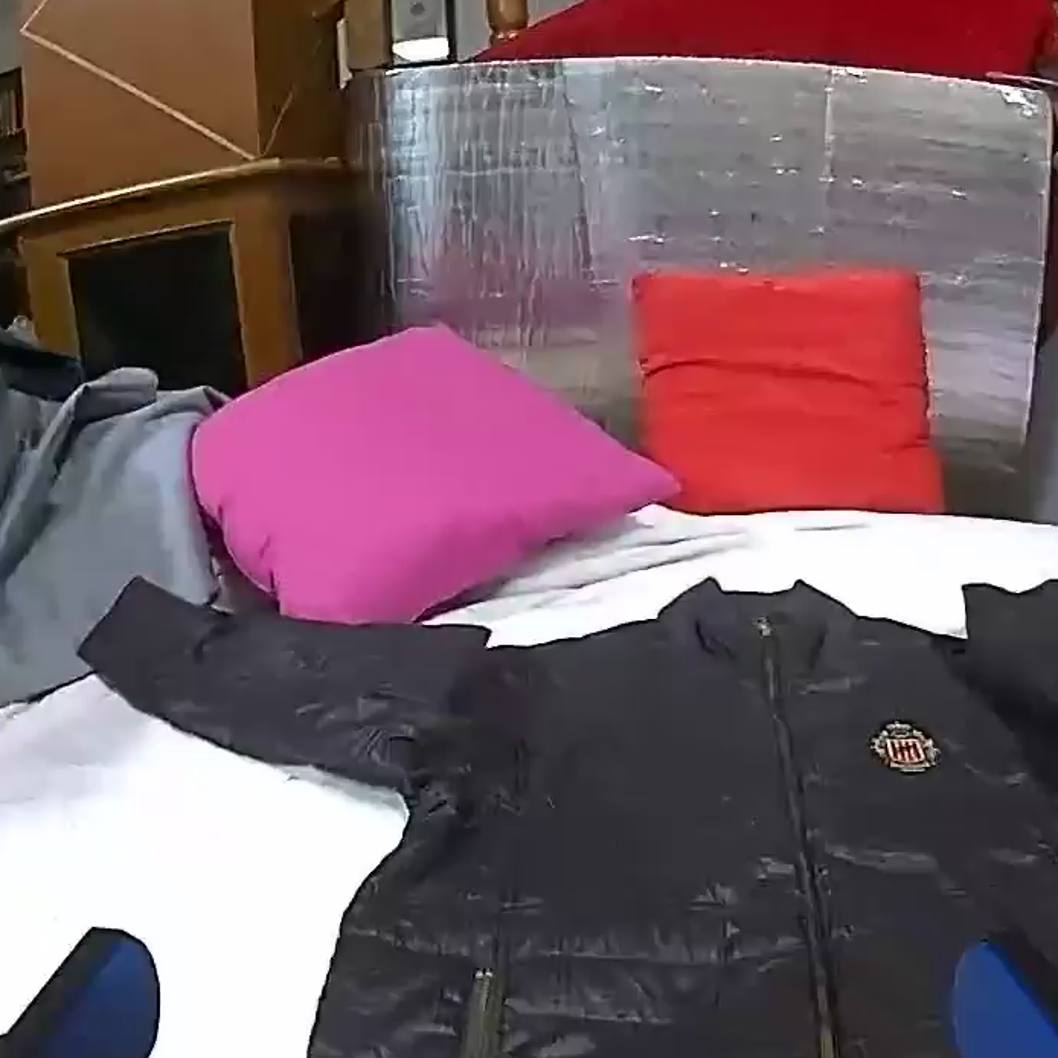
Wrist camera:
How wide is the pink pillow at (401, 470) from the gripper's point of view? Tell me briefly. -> Somewhere near 361 mm.
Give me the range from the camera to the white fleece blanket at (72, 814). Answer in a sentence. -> It's roughly 622 mm from the lens.
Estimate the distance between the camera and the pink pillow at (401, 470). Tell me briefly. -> 840 mm.
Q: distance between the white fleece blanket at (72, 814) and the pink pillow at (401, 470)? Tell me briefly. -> 422 mm or so.
